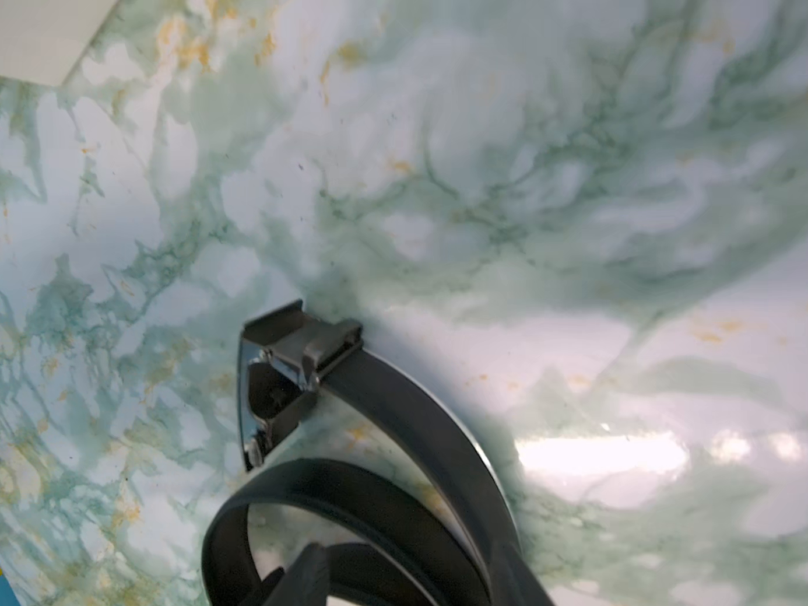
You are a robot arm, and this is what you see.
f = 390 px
Question: How far laterally do the gripper fingers have to travel to be aligned with the grey metal buckle located at (301, 351)?
Answer: left 1.5 in

Question: Along the gripper's own up/down axis, how far is the grey metal buckle located at (301, 351) from the gripper's pointing line?
Answer: up 0.7 in

Question: After a 1 in push forward along its pointing axis, is the end effector still shy of the grey metal buckle located at (301, 351)?
Answer: yep

